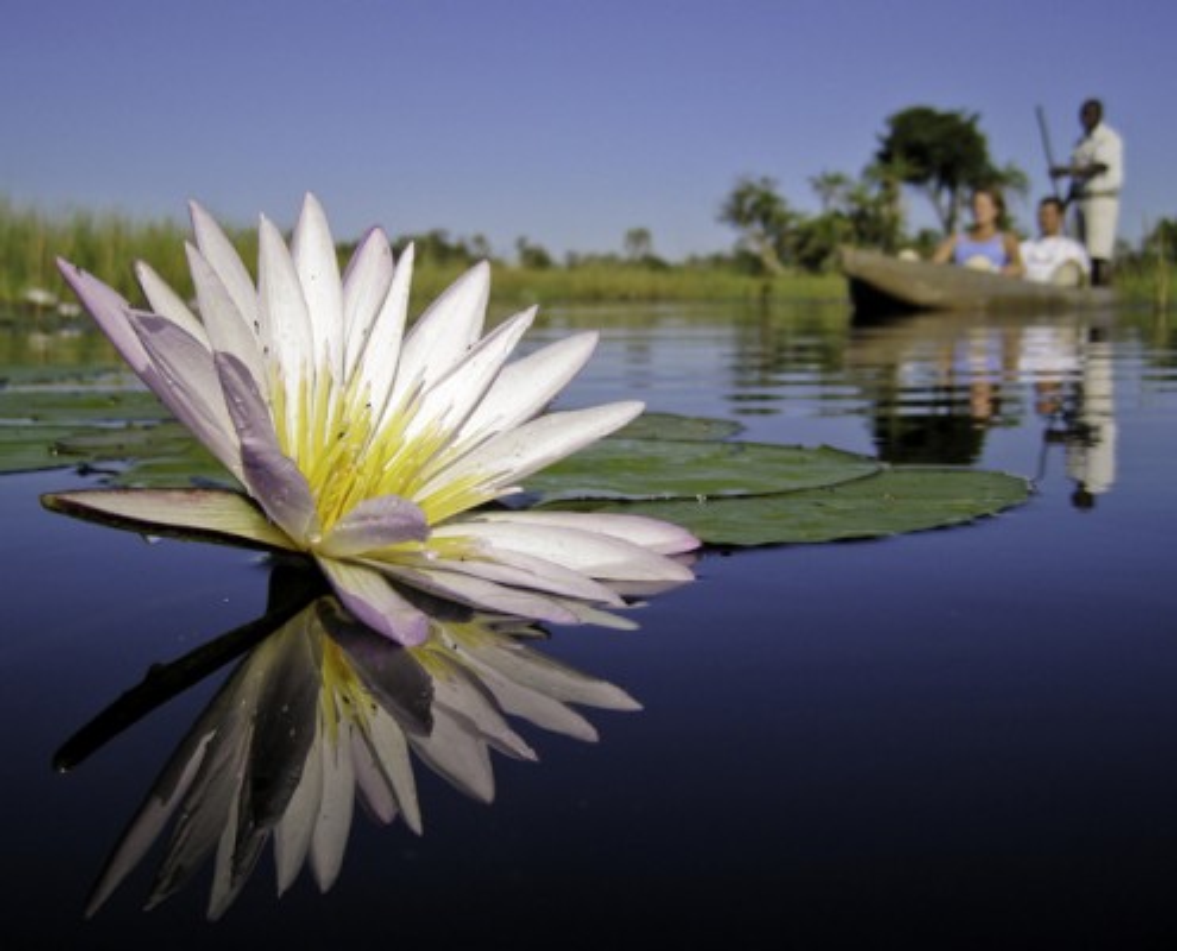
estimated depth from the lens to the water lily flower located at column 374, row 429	0.402m
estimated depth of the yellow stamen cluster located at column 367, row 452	0.399m
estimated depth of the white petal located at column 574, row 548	0.394m
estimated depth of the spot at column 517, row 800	0.287m
